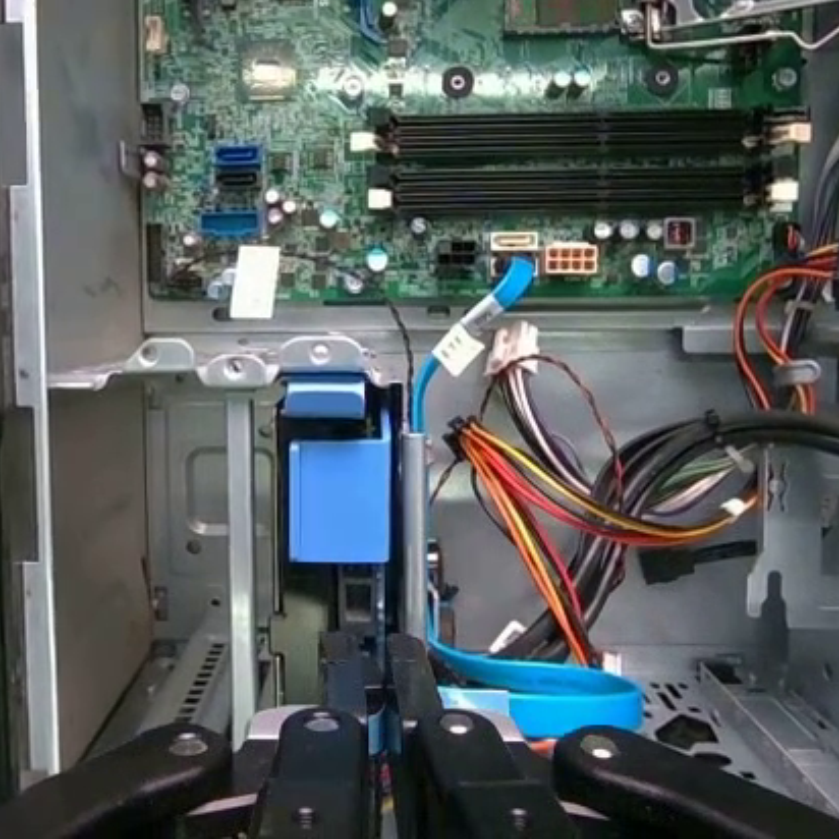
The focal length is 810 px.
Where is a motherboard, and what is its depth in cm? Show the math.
Location: (408, 86)
Opposite edges: (143, 82), (801, 82)
Size in pixels = 801 - 143 = 658 px
Physical size ~ 24.7 cm
Distance from the camera = focal length * physical size / size in pixels = 810 * 24.7 / 658 = 30.4 cm
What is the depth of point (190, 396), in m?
0.334
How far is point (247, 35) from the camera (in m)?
0.310
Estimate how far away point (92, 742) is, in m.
0.246
